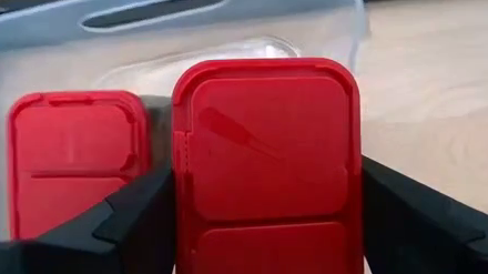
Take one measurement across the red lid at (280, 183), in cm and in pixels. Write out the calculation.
Physical size ~ 4.5 cm
Edge pixels: (176, 186), (360, 181)
Apparent size = sqrt((360 - 176)**2 + (186 - 181)**2) = 184 px
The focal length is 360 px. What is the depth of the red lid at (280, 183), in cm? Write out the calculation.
Depth = focal length * physical size / apparent size = 360 * 4.5 / 184 = 8.8 cm
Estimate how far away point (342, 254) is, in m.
0.086
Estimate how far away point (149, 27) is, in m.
0.195
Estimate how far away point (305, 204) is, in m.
0.086
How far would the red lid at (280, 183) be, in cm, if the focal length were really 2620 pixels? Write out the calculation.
Depth = focal length * physical size / apparent size = 2620 * 4.5 / 184 = 64.1 cm
